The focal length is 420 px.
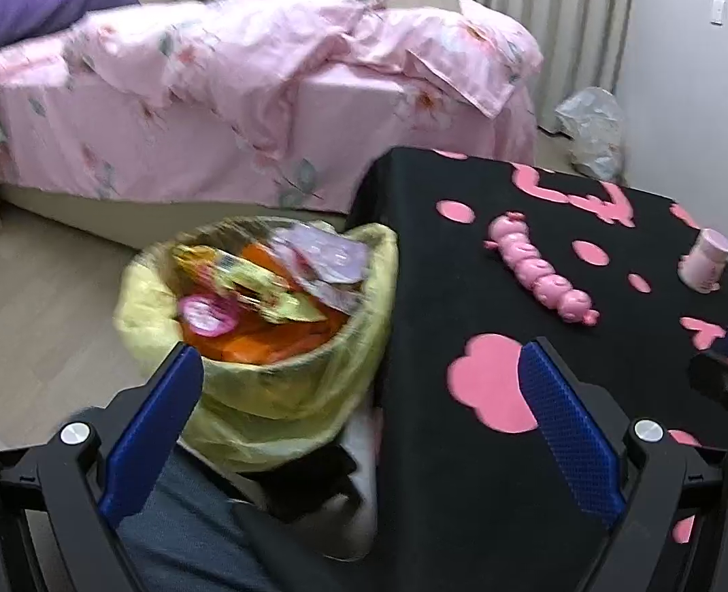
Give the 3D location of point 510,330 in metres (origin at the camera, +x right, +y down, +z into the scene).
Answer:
(0.120, 0.030, 0.329)

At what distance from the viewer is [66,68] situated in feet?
2.68

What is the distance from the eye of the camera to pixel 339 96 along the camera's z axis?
0.65m

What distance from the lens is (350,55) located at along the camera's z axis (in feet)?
2.13

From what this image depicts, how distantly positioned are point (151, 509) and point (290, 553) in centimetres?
10.0

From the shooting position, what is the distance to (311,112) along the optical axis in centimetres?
68.2

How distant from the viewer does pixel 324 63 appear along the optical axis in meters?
0.67

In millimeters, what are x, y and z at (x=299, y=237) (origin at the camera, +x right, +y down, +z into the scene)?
(-59, -53, 377)

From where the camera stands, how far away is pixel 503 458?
9.52 inches

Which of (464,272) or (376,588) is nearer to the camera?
(376,588)

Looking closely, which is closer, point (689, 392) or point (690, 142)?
point (689, 392)

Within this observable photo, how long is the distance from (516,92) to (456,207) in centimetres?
33.6

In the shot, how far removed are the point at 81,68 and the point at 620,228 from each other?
3.888 ft

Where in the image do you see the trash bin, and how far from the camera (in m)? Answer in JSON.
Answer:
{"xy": [261, 401], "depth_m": 0.309}

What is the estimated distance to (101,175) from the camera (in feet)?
3.10

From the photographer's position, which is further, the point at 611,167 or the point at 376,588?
the point at 611,167

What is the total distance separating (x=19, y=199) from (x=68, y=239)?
1.171 feet

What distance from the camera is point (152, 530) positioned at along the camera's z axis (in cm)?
22.4
